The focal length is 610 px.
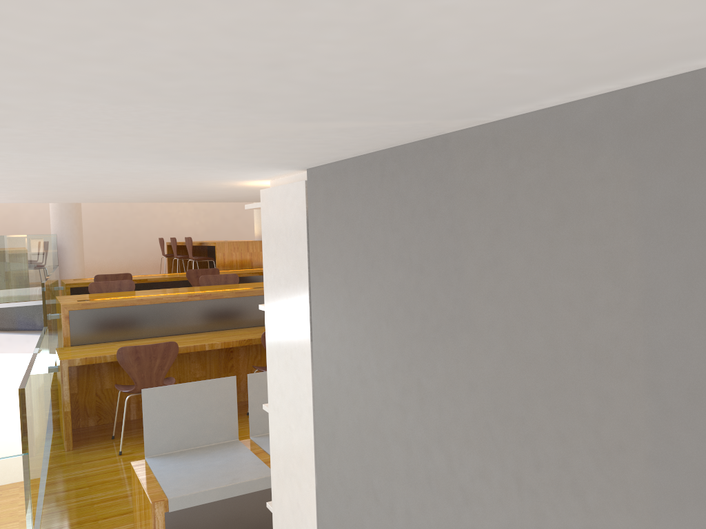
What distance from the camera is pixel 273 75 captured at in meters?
0.65

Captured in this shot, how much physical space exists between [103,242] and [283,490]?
32.9 ft

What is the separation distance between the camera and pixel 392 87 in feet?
2.35

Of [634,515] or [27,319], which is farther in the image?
[27,319]

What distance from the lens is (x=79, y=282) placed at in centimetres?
676

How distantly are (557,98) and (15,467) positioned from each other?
263 cm

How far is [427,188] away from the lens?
1.13 m

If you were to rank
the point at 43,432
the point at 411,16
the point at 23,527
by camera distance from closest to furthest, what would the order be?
the point at 411,16 < the point at 23,527 < the point at 43,432

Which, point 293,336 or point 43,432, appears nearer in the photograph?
point 293,336

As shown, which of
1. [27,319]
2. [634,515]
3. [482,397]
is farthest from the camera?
[27,319]

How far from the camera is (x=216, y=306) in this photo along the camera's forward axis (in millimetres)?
4999

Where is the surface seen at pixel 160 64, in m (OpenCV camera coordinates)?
(-0.19, -0.19, 0.59)

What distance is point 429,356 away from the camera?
1154 millimetres

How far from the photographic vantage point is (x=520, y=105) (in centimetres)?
84

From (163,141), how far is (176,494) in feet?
6.08

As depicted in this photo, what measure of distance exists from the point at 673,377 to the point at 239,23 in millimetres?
616

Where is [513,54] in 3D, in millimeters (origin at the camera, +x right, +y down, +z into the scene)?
(156, -205, 597)

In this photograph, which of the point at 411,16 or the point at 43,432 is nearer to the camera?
the point at 411,16

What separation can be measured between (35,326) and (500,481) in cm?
757

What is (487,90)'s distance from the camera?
75cm

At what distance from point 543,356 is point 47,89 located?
28.9 inches

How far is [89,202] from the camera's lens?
2737 millimetres

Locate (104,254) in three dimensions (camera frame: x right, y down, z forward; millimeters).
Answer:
(-4439, -179, 10920)
